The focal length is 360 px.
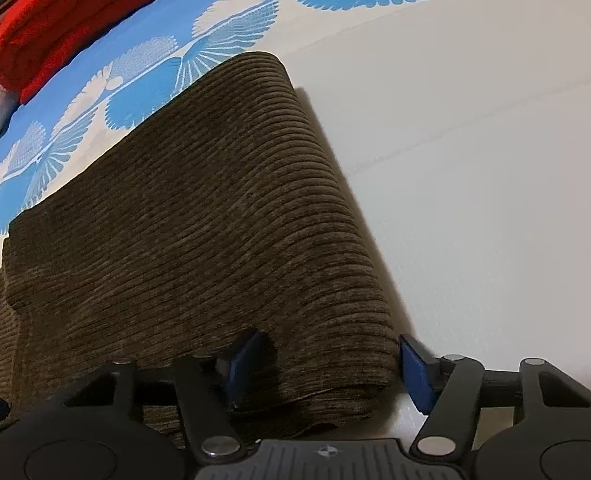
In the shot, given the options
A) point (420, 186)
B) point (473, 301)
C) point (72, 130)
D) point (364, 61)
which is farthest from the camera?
point (72, 130)

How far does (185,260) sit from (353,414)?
0.114m

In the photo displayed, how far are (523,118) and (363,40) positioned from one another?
0.164 meters

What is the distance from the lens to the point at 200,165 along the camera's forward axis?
0.208m

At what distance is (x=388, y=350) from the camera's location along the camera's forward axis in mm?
124

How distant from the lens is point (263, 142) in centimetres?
19.1

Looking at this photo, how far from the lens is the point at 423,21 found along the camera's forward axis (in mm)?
279

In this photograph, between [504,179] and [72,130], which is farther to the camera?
[72,130]

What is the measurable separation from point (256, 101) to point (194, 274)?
10.6 centimetres

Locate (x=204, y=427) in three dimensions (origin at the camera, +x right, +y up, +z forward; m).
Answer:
(-0.019, -0.036, 0.064)

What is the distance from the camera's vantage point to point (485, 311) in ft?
0.508

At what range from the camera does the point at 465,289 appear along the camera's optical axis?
16.4cm

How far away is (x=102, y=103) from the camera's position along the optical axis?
469 millimetres

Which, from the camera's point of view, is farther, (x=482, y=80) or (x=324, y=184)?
(x=482, y=80)

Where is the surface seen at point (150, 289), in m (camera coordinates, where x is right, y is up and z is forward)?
(-0.079, -0.026, 0.189)

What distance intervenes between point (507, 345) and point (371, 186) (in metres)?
0.118

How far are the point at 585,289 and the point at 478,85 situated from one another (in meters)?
0.158

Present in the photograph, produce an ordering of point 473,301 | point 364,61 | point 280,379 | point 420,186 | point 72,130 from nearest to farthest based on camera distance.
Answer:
point 280,379, point 473,301, point 420,186, point 364,61, point 72,130

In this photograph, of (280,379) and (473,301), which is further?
(473,301)

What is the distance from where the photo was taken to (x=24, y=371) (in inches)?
8.15

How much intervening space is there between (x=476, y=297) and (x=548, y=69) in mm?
189

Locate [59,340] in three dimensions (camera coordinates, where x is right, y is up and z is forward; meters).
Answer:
(-0.160, -0.064, 0.204)

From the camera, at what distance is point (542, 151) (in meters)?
0.179
